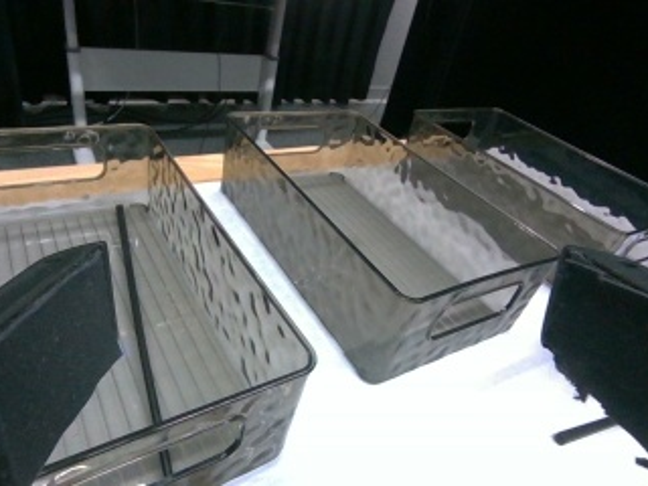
- depth from camera for the spot at column 29, row 29
Give it in centimeters. Roughly is fine.
= 171
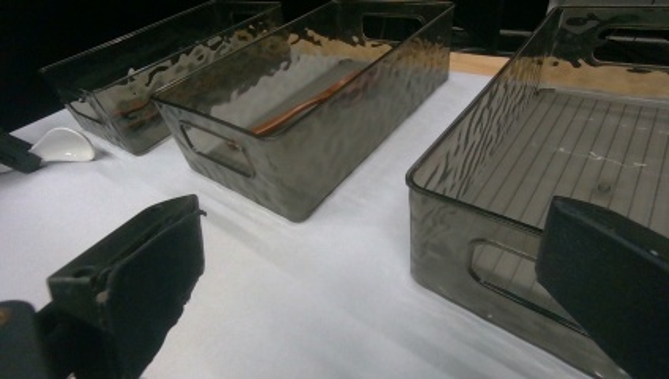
- depth from camera for the spot at column 444, row 76
Give it in centimeters. Roughly is fine.
= 37
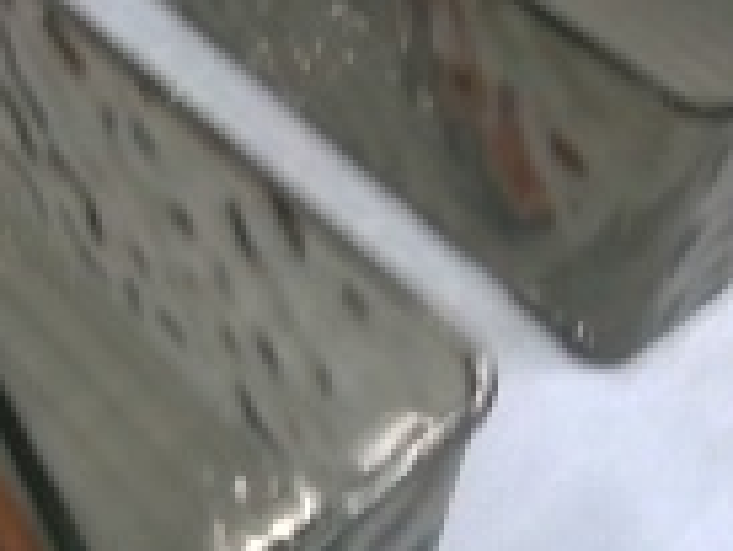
- depth from camera for the spot at column 676, row 468
Give it in centimeters. Roughly is fine.
= 25
